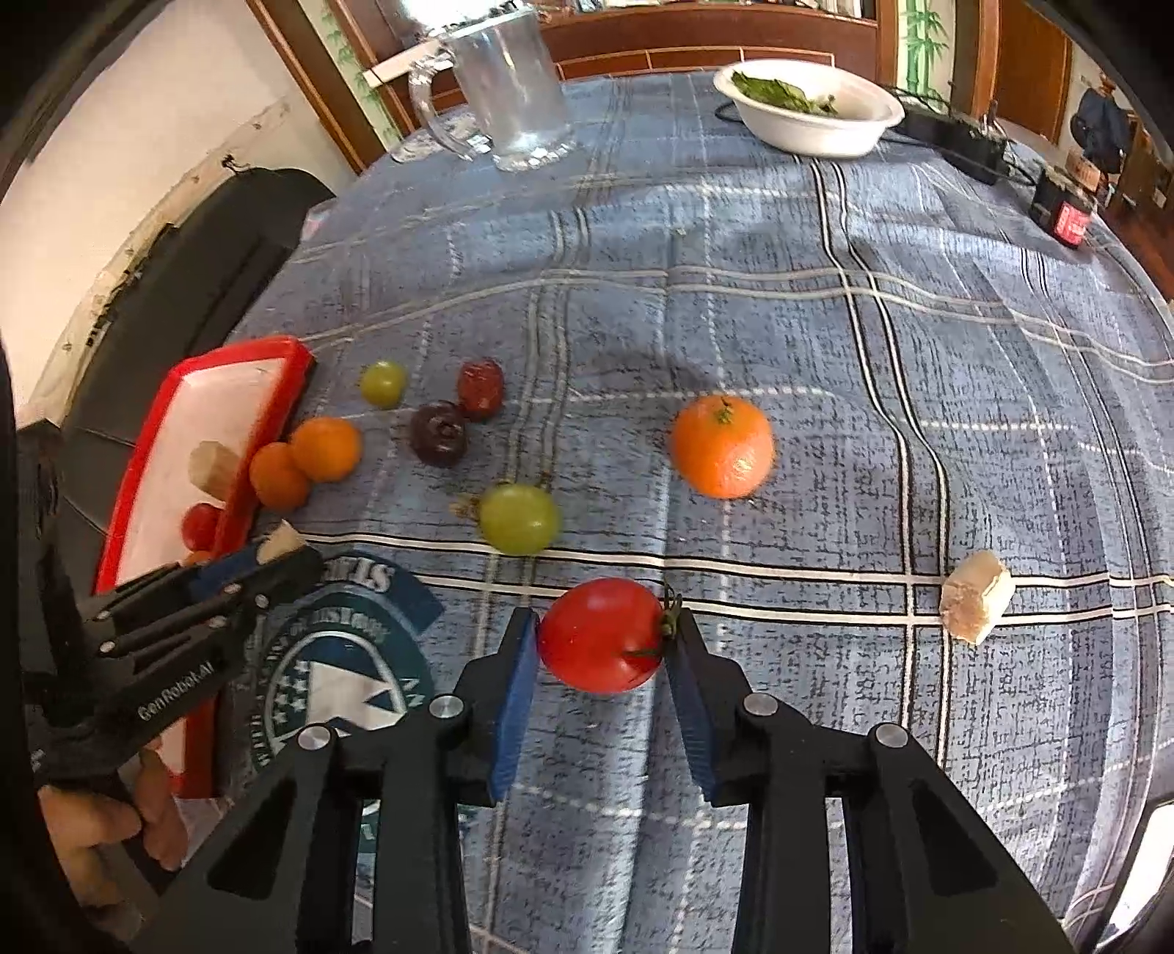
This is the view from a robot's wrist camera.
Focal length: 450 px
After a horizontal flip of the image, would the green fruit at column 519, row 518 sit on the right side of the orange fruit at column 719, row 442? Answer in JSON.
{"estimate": "yes"}
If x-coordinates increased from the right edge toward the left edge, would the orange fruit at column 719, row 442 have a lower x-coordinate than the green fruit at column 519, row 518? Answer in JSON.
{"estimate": "yes"}
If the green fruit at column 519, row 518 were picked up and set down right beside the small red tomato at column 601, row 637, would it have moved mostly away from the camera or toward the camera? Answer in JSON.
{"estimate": "toward the camera"}
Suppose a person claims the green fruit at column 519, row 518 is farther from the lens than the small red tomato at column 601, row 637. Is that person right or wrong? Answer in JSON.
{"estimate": "right"}
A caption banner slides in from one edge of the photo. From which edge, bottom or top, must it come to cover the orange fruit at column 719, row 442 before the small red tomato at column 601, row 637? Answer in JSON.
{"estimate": "top"}
